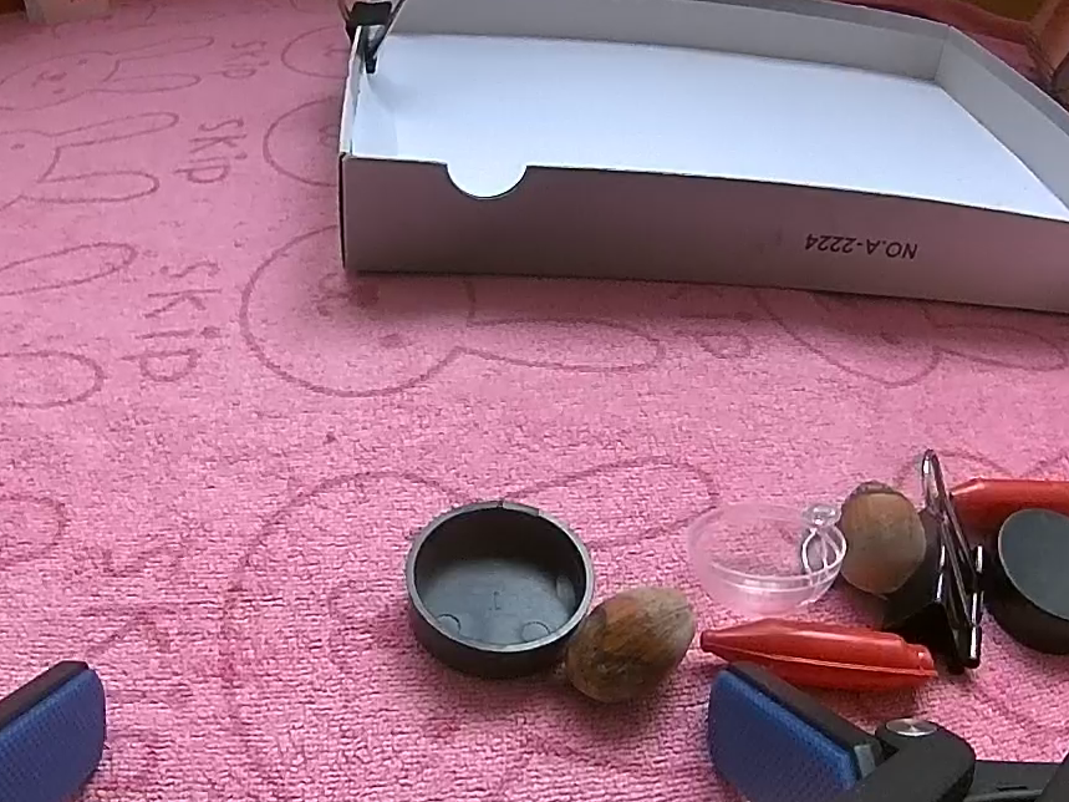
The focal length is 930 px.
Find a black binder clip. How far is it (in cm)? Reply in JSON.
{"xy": [371, 20], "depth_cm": 32.6}
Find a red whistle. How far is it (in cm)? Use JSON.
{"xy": [814, 655], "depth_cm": 15.3}
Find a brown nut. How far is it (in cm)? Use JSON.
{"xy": [627, 644], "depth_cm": 15.0}
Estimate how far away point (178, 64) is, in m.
0.396
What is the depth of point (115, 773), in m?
0.147
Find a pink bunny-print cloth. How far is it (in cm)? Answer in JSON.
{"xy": [19, 369], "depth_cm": 22.6}
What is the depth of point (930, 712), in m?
0.153
